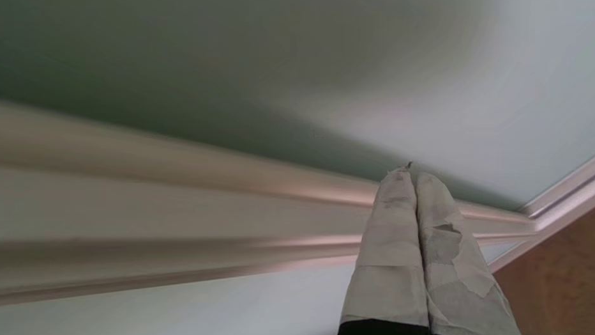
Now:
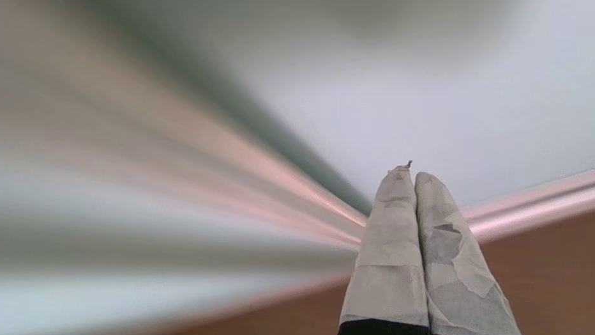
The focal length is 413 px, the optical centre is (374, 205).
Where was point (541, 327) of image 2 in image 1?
out of view
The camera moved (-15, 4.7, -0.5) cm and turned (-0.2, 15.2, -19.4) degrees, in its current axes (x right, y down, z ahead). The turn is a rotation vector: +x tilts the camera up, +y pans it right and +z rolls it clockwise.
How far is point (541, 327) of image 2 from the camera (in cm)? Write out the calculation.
Same point in image 1: out of view, so can't triangulate
Depth by eye ~ 72.4 cm
